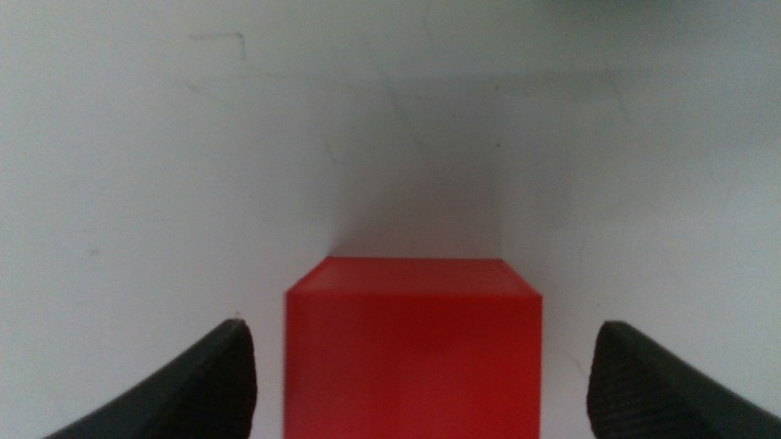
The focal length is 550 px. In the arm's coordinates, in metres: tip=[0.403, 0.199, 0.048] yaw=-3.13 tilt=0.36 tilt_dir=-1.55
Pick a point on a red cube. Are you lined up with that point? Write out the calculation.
Red cube: at (413, 360)
Where the gripper would land: (416, 370)
Offset right in the image ~ -0.001 m
Offset up in the image ~ 0.006 m
Image right, in the arm's axes = (cos(yaw), sin(yaw)) = (cos(-3.13), sin(-3.13)) = (-1.000, -0.012)
Image up, in the arm's axes = (-sin(yaw), cos(yaw)) = (0.012, -1.000)
Move = offset right * image right + offset up * image up = -0.001 * (-1.000, -0.012) + 0.006 * (0.012, -1.000) = (0.001, -0.006) m
Target = tip + move = (0.403, 0.199) + (0.001, -0.006) = (0.404, 0.193) m
Length of the move = sqrt(0.001**2 + (-0.006)**2) = 0.006 m
Lined up (within 0.02 m)? 0.006 < 0.02, so yes
